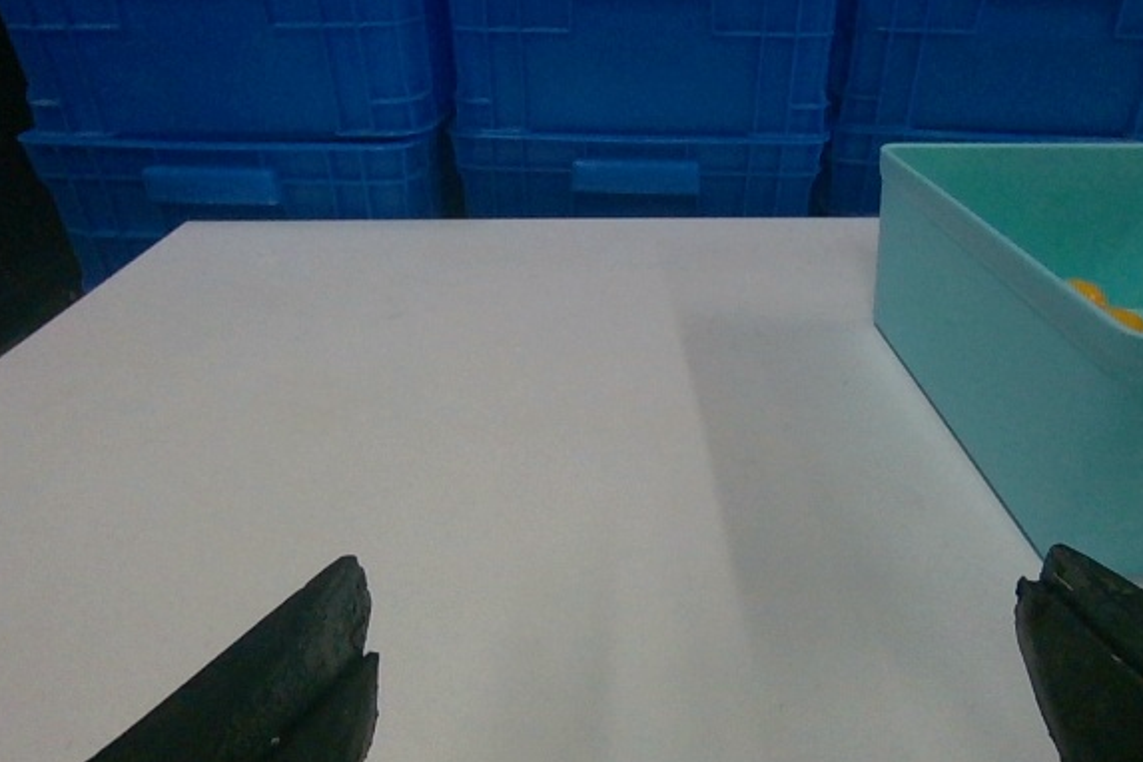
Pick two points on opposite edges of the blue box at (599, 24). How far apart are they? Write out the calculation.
Actual size ≈ 28.6 cm
Edges: (453, 24), (834, 24)
Size in pixels = 834 - 453 = 381 px
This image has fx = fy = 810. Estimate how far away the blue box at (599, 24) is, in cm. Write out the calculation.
Distance = focal length × actual size / size in pixels = 810 × 28.6 / 381 = 60.8 cm
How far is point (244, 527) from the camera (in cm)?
31.9
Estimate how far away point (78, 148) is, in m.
0.612
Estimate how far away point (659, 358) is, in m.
0.440
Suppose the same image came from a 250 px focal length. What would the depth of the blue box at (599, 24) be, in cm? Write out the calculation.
Distance = focal length × actual size / size in pixels = 250 × 28.6 / 381 = 18.8 cm
